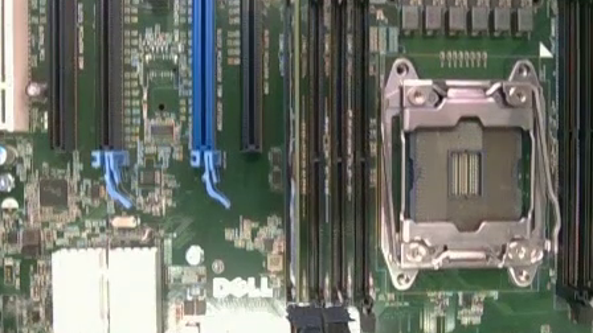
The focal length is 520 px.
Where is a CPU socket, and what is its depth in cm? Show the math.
Pixel: (467, 193)
Edges: (468, 81), (471, 267)
Apparent size = sqrt((471 - 468)^2 + (267 - 81)^2) = 186 px
Real size: about 8.3 cm
Depth = focal length * real size / apparent size = 520 * 8.3 / 186 = 23.2 cm
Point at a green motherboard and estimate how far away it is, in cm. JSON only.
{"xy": [200, 241], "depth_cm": 23.2}
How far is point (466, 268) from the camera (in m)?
0.237
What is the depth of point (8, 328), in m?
0.228
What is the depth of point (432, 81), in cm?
23.1
